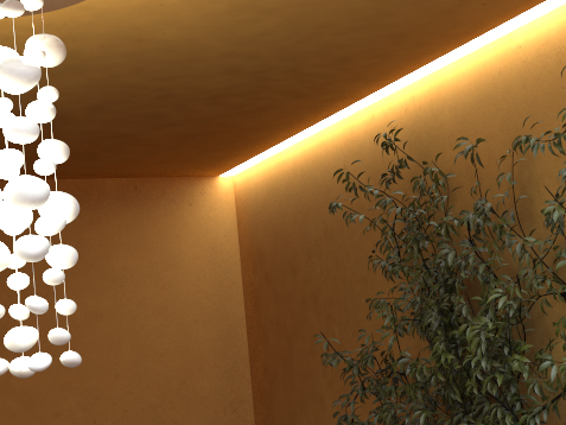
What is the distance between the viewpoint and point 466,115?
5881mm

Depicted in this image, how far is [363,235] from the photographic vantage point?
705cm

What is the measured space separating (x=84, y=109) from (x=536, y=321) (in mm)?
2918

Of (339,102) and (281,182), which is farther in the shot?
(281,182)

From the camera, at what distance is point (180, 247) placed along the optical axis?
898 cm

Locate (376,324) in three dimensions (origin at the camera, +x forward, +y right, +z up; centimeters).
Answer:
(692, 62, -74)

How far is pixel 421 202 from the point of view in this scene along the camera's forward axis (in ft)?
20.8

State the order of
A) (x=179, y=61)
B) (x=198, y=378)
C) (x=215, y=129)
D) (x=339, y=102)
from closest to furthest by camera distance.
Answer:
(x=179, y=61), (x=339, y=102), (x=215, y=129), (x=198, y=378)

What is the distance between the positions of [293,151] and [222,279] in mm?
1588

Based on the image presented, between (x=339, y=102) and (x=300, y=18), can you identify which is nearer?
(x=300, y=18)

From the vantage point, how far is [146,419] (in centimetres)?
865

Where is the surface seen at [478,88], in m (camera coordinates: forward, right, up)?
(5.77, 1.06, 0.67)

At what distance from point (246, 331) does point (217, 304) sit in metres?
0.35

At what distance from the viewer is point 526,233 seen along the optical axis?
5407mm

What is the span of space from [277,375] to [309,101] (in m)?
2.74

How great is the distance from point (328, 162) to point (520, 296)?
2932mm

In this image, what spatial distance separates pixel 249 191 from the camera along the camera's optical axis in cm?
892

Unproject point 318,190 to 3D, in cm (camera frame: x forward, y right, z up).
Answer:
(767, 26, 16)

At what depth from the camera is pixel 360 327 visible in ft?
23.4

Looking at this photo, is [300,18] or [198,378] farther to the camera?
[198,378]

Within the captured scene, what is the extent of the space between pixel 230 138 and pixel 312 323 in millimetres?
1501

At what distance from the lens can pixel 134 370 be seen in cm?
867

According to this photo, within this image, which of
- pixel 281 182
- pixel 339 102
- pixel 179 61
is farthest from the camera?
pixel 281 182
